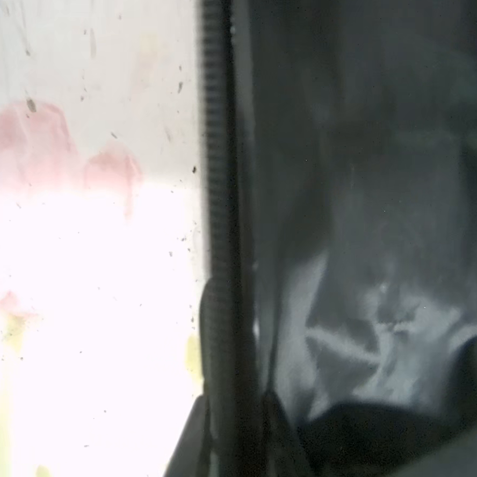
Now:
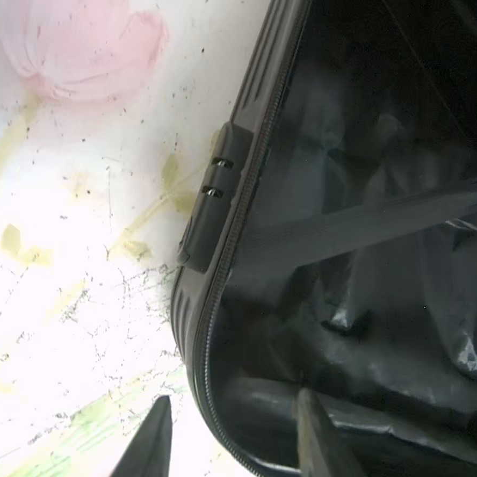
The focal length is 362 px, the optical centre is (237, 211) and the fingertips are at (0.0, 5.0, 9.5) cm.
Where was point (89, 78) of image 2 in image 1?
[64, 273]
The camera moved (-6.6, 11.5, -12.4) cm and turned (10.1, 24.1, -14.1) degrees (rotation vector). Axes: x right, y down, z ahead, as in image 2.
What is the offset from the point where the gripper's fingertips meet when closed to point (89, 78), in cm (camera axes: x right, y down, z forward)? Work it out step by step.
In image 1: (64, 273)
Lens distortion: small
With the camera's turn undone = (64, 273) rotated by (-10.1, -24.1, 14.1) degrees = (-232, 292)
Parallax in x = -232 - 89 = -321 px
Pixels from centre = -232 - 237 = -469 px
Depth = (focal length * move right - pixels from centre * move ahead) / parallax = (362 * (-6.6) - (-469) * (-12.4)) / (-321) = (-2389.2 - 5815.6) / (-321) = -8204.8 / (-321) = 25.6 cm
Right of the camera: about -10.5 cm
Down from the camera: about -8.8 cm
From the fingertips = (right, down, depth) - fingertips = (-10.5, -8.8, 25.6) - (0.0, 5.0, 9.5) = (-10.5, -13.8, 16.1) cm
Between the fingers? no
